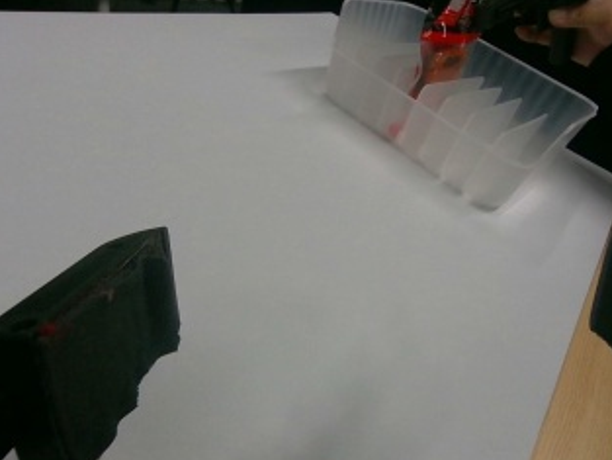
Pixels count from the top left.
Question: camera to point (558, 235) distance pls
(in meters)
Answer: That's 0.358 meters.

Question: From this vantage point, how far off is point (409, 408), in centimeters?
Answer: Estimated at 19.9 centimeters.

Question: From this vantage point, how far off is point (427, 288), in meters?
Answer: Around 0.265 meters.

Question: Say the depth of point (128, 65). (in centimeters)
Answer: 37.3 centimeters, roughly.

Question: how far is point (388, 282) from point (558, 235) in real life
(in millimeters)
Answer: They're about 201 millimeters apart.

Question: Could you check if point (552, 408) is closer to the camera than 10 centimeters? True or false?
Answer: false

